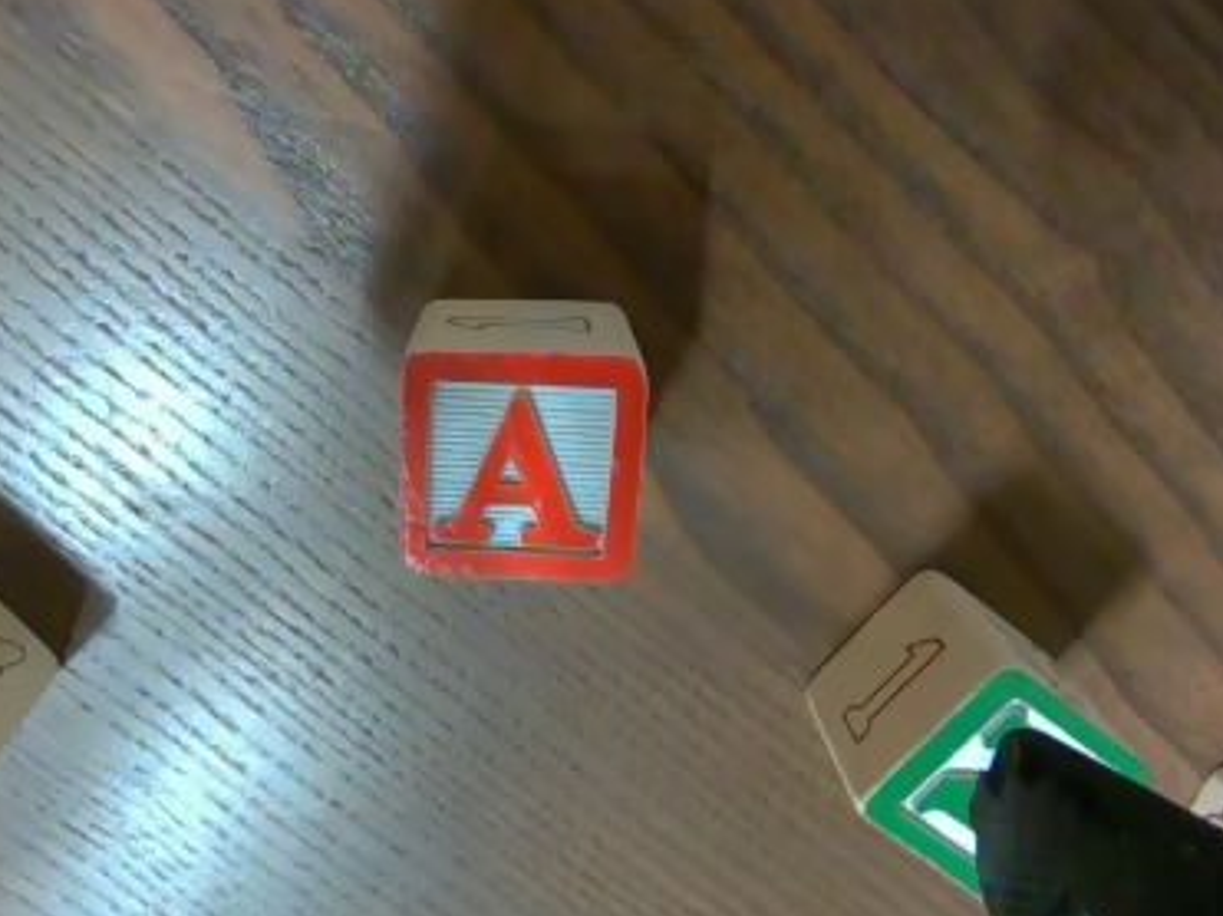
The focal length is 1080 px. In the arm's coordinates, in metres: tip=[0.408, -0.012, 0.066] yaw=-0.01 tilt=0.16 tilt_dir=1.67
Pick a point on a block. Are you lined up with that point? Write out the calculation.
Block: at (522, 370)
Where the gripper would land: (458, 576)
Error right in the picture ≈ 0.007 m
Error up in the picture ≈ 0.027 m
Picture right, in the arm's axes = (cos(yaw), sin(yaw)) = (cos(-0.01), sin(-0.01)) = (1.000, -0.010)
Picture up, in the arm's axes = (-sin(yaw), cos(yaw)) = (0.010, 1.000)
Move = error right × picture right + error up × picture up = 0.007 × (1.000, -0.010) + 0.027 × (0.010, 1.000) = (0.007, 0.027) m
New position = tip + move = (0.408, -0.012) + (0.007, 0.027) = (0.415, 0.015) m
Distance to move = √(0.007² + 0.027²) = 0.028 m
Lined up (within 0.02 m)? 0.028 ≥ 0.02, so no
